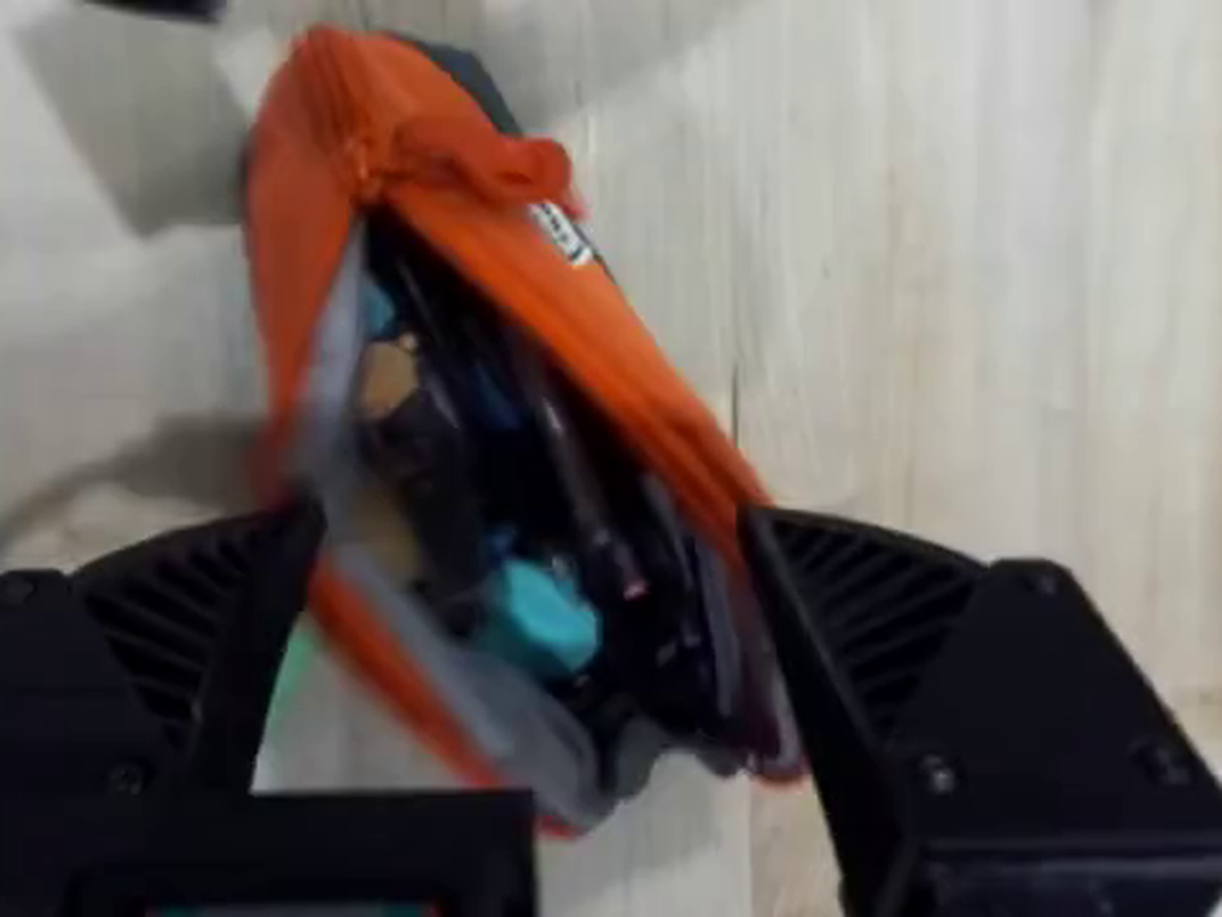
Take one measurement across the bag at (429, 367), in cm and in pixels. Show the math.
Physical span ~ 21.0 cm
Endpoints: (267, 92), (658, 754)
Apparent span = sqrt((658 - 267)**2 + (754 - 92)**2) = 769 px
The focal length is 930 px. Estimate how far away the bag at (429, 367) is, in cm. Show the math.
Depth = focal length * physical span / apparent span = 930 * 21.0 / 769 = 25.4 cm
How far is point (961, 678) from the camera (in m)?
0.122
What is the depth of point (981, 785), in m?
0.107
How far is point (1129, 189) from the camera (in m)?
0.336
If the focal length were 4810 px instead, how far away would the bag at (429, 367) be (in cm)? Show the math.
Depth = focal length * physical span / apparent span = 4810 * 21.0 / 769 = 131.4 cm
